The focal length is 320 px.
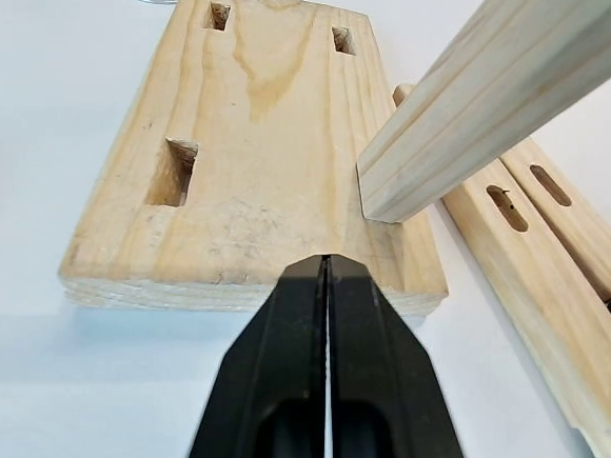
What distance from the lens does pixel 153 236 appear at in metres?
0.11

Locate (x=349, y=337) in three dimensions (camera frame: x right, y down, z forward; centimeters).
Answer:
(0.9, 2.1, 6.1)

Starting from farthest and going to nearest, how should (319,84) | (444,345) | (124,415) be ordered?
(319,84) → (444,345) → (124,415)

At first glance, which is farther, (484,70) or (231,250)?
(231,250)

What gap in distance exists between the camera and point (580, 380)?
116mm

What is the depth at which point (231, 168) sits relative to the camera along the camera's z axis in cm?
13.0

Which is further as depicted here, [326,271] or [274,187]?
[274,187]

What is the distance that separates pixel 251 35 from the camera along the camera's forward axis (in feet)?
0.62

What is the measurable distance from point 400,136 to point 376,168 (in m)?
0.02

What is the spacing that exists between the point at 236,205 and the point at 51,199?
8.6cm

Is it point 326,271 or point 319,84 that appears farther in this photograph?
point 319,84

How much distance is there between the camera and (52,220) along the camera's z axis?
13.8 centimetres

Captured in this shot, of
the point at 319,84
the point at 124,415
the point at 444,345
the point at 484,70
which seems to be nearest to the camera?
the point at 484,70

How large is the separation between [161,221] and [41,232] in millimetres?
61

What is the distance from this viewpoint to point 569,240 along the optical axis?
0.16 meters

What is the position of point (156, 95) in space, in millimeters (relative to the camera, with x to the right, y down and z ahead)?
(-65, -59, 148)

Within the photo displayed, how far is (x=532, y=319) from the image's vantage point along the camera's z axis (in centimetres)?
13.4

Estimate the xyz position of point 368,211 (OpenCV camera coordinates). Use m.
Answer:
(0.025, -0.007, 0.126)

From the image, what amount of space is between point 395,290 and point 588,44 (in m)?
0.08

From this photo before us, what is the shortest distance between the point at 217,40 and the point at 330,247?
0.14 m

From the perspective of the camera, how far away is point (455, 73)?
0.300 feet

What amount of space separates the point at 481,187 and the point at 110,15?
0.909 feet

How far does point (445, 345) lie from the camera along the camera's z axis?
136mm
